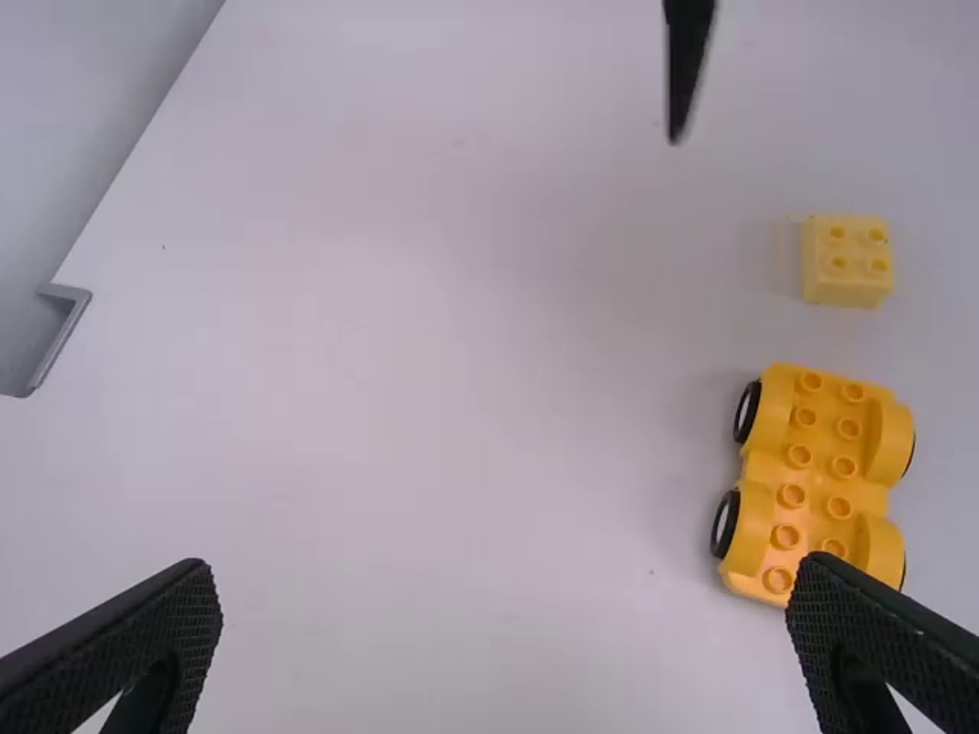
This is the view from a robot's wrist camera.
(1) The yellow car, left of the hand or right of it?
Solution: right
(2) The yellow block, left of the hand or right of it?
Solution: right
(3) What is the distance between the camera and the yellow block? In cm, please.
Solution: 26.5 centimetres
(4) how far forward along the gripper's pointing direction is the yellow car relative to the finger tips
In cm, please.
Solution: 11.9 centimetres
